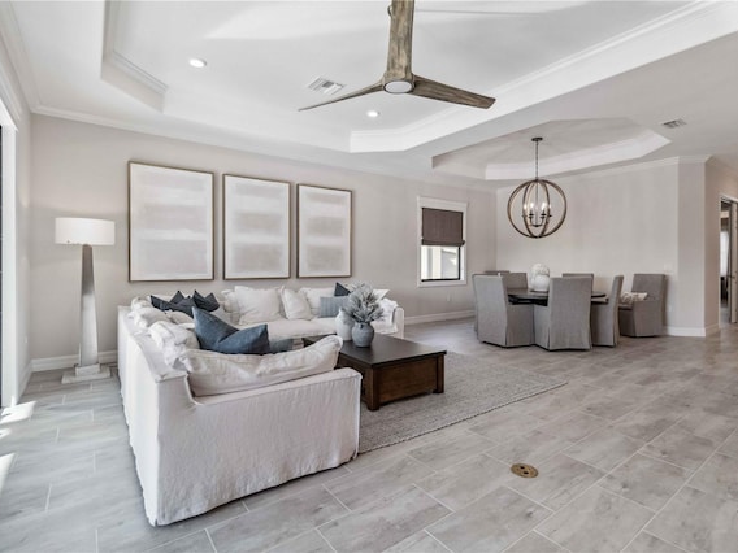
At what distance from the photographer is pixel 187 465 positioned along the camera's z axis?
6.30 feet

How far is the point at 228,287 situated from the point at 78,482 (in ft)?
11.7

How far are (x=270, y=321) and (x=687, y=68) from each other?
4827 mm

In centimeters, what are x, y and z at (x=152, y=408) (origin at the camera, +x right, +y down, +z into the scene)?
(-99, 60, 192)

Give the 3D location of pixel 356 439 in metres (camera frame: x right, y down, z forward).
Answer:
(-0.07, 0.99, 2.50)

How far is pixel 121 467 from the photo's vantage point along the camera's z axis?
8.04 ft

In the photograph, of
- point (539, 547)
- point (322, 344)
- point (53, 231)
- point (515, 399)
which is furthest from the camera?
point (53, 231)

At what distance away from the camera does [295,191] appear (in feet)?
20.4

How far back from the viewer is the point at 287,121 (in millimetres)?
5413

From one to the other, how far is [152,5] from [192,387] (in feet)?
9.22

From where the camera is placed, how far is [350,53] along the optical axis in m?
3.73

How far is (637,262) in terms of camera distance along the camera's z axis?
6.96 m

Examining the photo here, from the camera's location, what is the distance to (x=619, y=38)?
3.31m

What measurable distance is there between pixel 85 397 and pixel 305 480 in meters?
2.50

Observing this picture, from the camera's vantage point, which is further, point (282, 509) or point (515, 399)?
point (515, 399)

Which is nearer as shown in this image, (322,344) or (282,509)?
(282,509)

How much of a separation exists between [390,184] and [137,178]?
3.95 metres

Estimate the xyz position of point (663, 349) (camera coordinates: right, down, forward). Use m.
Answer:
(3.96, 0.99, 5.40)

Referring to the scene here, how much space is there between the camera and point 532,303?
569cm

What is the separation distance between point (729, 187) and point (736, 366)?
4.39 meters

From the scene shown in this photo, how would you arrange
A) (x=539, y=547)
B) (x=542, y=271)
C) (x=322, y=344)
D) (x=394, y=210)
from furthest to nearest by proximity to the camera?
1. (x=394, y=210)
2. (x=542, y=271)
3. (x=322, y=344)
4. (x=539, y=547)

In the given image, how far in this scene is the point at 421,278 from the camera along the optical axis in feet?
26.1

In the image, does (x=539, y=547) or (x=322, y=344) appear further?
(x=322, y=344)
